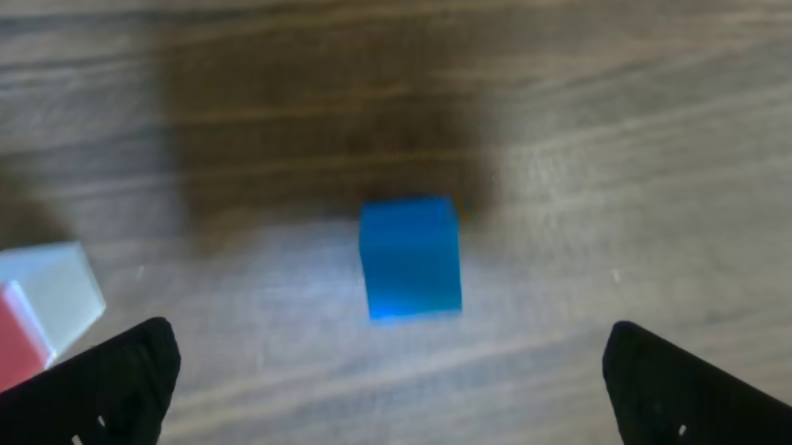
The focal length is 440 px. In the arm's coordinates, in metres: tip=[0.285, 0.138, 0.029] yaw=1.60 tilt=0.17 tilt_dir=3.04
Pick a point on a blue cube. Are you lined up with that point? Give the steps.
Blue cube: pixel (411, 259)
Where the gripper would land: (393, 299)
Offset right in the picture ≈ 0.004 m
Offset up in the picture ≈ 0.012 m
Picture right, in the arm's axes = (cos(yaw), sin(yaw)) = (cos(1.60), sin(1.60)) = (-0.029, 1.000)
Picture up, in the arm's axes = (-sin(yaw), cos(yaw)) = (-1.000, -0.029)
Move = offset right * picture right + offset up * picture up = 0.004 * (-0.029, 1.000) + 0.012 * (-1.000, -0.029) = (-0.012, 0.004) m
New position = tip + move = (0.285, 0.138) + (-0.012, 0.004) = (0.273, 0.142) m
Length of the move = sqrt((-0.012)^2 + 0.004^2) = 0.013 m
Lined up (within 0.02 m)? 0.013 < 0.02, so yes
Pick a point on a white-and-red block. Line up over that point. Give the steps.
White-and-red block: pixel (23, 319)
Where the gripper would land: (393, 299)
Offset right in the picture ≈ -0.100 m
Offset up in the picture ≈ -0.007 m
Picture right, in the arm's axes = (cos(yaw), sin(yaw)) = (cos(1.60), sin(1.60)) = (-0.029, 1.000)
Picture up, in the arm's axes = (-sin(yaw), cos(yaw)) = (-1.000, -0.029)
Move = offset right * picture right + offset up * picture up = -0.100 * (-0.029, 1.000) + (-0.007) * (-1.000, -0.029) = (0.010, -0.100) m
New position = tip + move = (0.285, 0.138) + (0.010, -0.100) = (0.295, 0.038) m
Length of the move = sqrt(0.010^2 + (-0.100)^2) = 0.100 m
Lined up already (within 0.02 m)? 0.100 >= 0.02, so no
